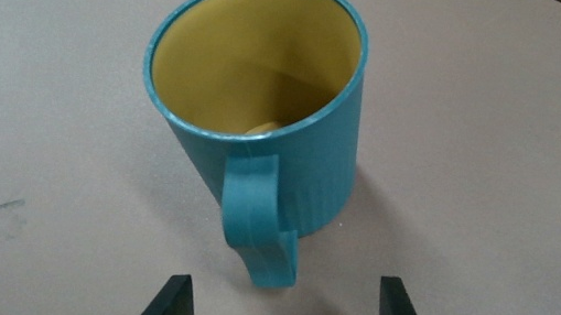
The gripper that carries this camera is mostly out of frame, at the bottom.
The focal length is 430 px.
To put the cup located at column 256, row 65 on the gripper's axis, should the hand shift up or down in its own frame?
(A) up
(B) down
A

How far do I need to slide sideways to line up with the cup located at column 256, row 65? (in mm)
left by 18 mm

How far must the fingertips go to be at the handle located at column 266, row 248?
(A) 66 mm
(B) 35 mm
B

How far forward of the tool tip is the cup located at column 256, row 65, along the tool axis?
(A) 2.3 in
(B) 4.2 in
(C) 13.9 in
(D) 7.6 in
A

